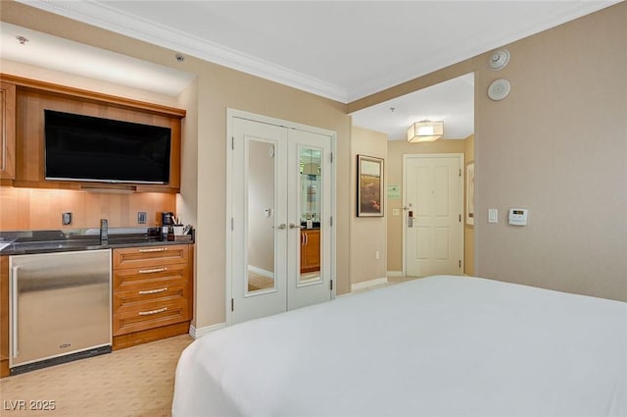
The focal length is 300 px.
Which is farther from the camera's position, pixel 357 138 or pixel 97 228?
pixel 357 138

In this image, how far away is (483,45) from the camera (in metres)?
2.62

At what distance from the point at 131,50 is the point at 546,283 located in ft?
12.4

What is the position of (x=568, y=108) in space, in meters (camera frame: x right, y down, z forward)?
(1.85, -0.72, 2.17)

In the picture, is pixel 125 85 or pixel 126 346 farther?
pixel 125 85

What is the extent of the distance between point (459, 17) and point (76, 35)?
117 inches

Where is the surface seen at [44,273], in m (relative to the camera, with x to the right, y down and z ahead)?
(-1.98, 0.48, 2.21)

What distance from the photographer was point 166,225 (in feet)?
10.4

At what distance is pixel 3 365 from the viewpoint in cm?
209

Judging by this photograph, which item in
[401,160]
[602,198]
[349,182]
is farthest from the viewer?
[401,160]

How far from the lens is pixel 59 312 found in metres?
2.27

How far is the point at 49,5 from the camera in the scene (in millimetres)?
2150

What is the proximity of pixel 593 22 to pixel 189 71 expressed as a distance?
3153mm

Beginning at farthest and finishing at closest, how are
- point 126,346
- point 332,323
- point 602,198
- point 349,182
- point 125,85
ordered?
point 349,182
point 125,85
point 126,346
point 602,198
point 332,323

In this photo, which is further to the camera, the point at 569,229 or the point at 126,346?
the point at 126,346

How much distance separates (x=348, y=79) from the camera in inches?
140

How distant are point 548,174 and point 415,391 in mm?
2304

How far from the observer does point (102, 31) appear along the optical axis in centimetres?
236

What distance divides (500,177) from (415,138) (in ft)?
6.78

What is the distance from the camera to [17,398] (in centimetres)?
189

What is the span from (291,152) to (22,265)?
8.18 feet

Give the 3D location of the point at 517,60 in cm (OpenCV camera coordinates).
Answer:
(166, -120, 243)

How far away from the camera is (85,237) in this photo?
2850 millimetres
